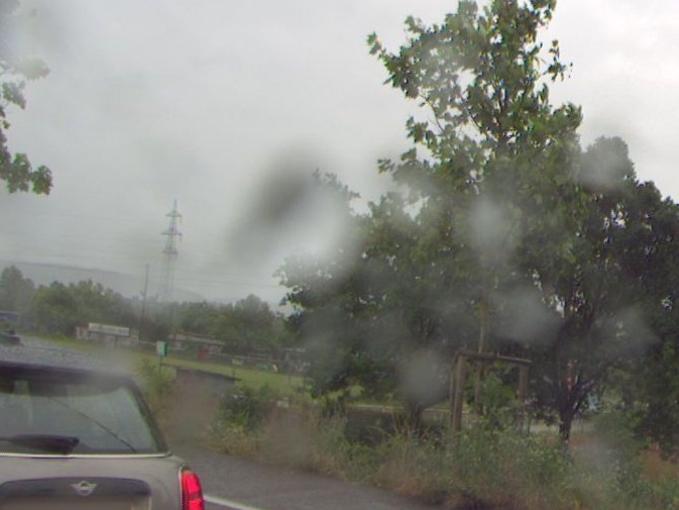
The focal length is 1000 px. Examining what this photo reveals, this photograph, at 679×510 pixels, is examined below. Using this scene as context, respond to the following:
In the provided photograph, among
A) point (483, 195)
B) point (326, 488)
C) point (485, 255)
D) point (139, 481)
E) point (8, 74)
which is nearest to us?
point (139, 481)

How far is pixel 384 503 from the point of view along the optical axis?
30.6 ft

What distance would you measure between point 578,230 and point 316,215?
34.5m

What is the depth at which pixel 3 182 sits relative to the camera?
19560 mm

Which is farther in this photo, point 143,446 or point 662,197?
point 662,197

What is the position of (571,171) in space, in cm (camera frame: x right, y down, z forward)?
(240, -86, 1027)

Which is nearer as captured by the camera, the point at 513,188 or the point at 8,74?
the point at 513,188

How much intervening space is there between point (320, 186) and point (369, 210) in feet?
10.7

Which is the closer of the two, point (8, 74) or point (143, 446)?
point (143, 446)

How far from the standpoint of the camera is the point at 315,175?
150ft

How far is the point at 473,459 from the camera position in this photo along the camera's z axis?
394 inches

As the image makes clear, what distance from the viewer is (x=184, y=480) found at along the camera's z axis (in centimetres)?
450

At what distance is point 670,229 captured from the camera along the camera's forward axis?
3777 centimetres

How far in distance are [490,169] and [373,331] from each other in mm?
36366

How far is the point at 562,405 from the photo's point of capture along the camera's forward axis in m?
41.4

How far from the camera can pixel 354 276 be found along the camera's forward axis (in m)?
44.0

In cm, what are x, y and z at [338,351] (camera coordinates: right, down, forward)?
(2, 402, 4381)

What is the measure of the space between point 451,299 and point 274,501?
3266 cm

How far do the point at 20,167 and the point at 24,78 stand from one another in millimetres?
1983

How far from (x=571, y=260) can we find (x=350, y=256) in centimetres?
3192

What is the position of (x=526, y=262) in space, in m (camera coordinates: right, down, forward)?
(2.07, 0.05, 11.03)

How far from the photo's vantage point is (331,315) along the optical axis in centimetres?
4677

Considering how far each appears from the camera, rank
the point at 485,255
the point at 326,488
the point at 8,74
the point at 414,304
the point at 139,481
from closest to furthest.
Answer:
1. the point at 139,481
2. the point at 326,488
3. the point at 485,255
4. the point at 8,74
5. the point at 414,304
